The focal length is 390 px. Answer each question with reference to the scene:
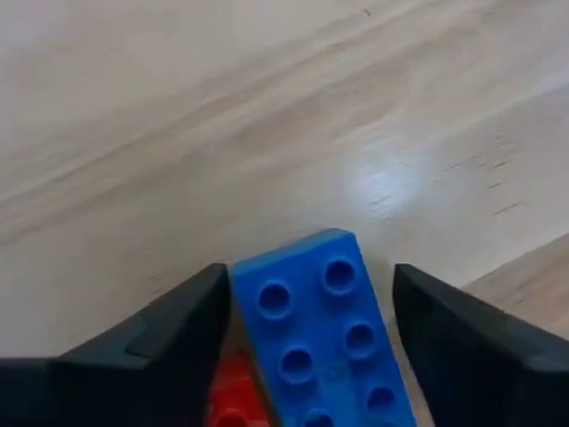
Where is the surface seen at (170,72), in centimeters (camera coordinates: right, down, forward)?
(-3.0, -3.6, 9.9)

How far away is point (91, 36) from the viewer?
96 mm

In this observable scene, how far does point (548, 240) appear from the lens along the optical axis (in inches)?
4.52

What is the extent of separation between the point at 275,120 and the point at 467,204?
6.0 cm

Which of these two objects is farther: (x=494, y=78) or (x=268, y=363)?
(x=494, y=78)

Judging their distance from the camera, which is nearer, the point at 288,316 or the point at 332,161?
the point at 288,316

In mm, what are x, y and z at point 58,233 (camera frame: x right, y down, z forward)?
(-58, 5, 97)

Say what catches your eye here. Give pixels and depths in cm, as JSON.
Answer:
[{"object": "blue studded brick", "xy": [324, 338], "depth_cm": 8.7}]

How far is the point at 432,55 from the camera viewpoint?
10.8cm

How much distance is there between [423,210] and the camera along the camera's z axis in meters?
0.109

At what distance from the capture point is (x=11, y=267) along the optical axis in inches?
3.78

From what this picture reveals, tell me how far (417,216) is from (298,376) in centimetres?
5.5

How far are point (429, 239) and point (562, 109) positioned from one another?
0.183ft

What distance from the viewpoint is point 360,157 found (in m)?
0.106

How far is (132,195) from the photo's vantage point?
9.9 centimetres

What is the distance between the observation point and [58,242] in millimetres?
97

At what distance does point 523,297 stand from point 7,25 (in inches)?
6.24
